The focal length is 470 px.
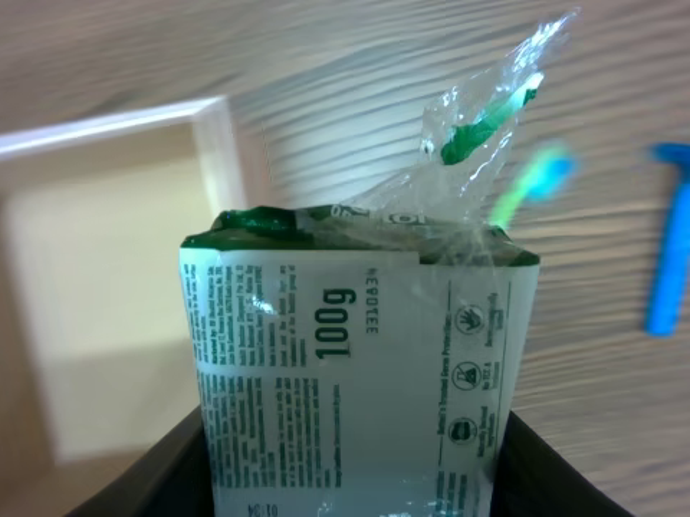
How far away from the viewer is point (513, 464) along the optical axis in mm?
71

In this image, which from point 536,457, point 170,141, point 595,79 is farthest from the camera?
point 595,79

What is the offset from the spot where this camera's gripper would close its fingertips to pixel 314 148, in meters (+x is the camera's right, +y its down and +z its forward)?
(-0.020, -0.103, 0.195)

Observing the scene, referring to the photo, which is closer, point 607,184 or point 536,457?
point 536,457

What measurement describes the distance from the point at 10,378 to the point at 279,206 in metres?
0.195

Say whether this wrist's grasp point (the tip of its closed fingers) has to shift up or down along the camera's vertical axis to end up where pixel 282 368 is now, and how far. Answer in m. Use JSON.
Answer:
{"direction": "up", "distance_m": 0.018}

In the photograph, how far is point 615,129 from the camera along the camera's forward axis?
0.909 ft

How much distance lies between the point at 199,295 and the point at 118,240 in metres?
0.263

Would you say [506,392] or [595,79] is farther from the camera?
[595,79]

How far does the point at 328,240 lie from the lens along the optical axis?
71mm

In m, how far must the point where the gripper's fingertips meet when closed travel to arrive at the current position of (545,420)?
0.248

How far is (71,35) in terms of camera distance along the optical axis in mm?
293

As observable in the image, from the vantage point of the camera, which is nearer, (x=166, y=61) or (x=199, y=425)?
(x=199, y=425)

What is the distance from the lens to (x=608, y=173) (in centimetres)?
27.9

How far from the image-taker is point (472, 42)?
278 millimetres

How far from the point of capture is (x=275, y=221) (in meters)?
0.077

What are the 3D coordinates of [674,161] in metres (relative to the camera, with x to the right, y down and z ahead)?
(0.199, -0.058, 0.276)

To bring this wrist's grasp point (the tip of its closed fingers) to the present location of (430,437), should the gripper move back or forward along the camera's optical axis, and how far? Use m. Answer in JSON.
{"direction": "back", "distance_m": 0.022}

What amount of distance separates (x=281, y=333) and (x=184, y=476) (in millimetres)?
26

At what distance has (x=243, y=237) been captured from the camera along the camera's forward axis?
7.2 centimetres

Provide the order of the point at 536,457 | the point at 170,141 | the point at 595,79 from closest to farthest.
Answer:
the point at 536,457, the point at 170,141, the point at 595,79

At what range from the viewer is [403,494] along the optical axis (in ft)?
0.248

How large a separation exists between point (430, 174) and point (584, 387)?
0.166 meters

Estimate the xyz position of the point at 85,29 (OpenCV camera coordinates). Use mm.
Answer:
(-163, -144, 292)

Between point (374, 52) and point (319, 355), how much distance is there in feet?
0.835

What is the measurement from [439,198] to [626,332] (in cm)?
14.3

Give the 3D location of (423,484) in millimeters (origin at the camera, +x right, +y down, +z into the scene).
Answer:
(13, 37, 75)
